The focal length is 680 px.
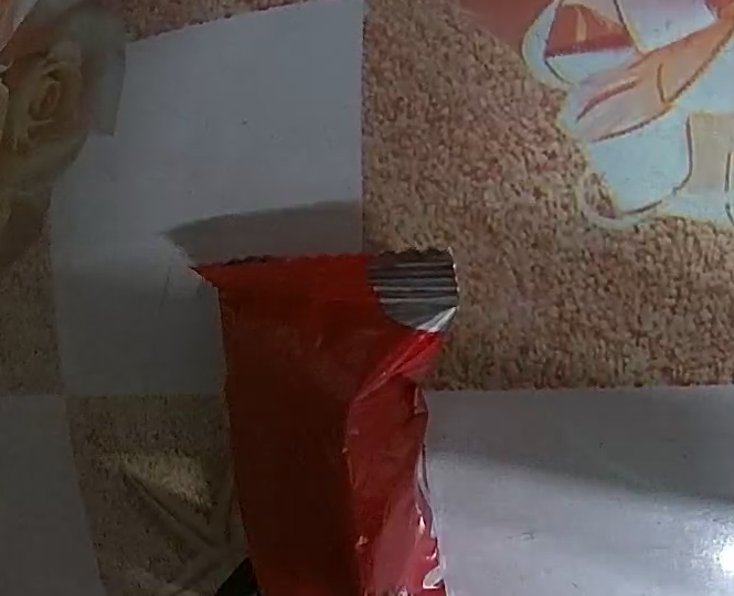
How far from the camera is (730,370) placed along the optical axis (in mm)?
114

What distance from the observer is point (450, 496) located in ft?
0.431

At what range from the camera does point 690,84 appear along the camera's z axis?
113 mm

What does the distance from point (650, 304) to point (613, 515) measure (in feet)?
0.140

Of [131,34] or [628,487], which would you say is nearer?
[628,487]

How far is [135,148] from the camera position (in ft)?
0.488

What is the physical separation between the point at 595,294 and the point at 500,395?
26 millimetres

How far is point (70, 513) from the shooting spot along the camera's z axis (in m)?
0.164

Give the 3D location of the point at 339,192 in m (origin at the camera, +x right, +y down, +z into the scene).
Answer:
(-0.006, -0.021, 0.134)

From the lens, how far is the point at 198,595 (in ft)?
0.501

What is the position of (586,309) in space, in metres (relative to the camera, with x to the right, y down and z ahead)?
(0.040, 0.002, 0.121)

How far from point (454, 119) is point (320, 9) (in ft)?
0.126

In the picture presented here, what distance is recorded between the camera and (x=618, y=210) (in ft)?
0.389

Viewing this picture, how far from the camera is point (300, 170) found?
0.136 meters

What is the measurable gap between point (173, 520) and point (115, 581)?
0.031 meters

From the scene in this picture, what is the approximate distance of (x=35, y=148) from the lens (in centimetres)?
15.9

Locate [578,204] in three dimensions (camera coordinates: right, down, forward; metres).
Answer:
(0.038, -0.018, 0.121)

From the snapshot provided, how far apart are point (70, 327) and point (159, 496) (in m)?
0.046

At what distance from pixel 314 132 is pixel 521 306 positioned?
5.4 cm

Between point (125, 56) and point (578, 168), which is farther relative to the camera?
point (125, 56)
